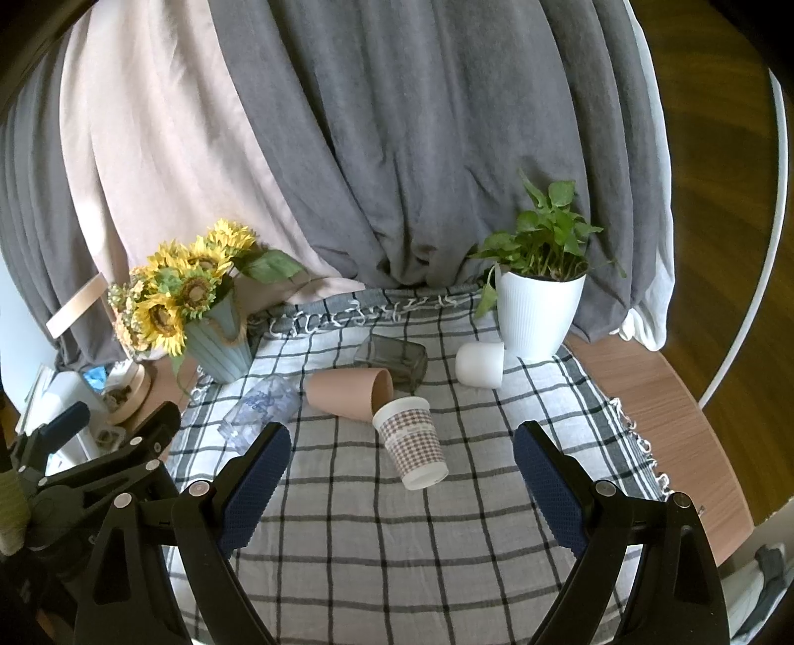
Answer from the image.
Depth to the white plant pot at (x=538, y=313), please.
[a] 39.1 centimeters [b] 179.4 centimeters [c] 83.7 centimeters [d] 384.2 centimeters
a
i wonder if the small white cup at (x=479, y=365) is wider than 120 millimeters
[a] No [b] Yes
a
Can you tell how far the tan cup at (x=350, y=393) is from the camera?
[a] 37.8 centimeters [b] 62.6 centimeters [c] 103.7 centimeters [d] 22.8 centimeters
a
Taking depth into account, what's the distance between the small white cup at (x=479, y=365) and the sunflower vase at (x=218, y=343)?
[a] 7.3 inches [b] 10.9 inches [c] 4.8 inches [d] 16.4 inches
d
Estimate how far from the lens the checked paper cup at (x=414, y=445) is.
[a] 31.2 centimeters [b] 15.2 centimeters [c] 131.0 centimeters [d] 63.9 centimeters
a
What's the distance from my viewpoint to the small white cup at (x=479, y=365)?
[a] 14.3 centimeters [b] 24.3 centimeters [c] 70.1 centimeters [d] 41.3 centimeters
d
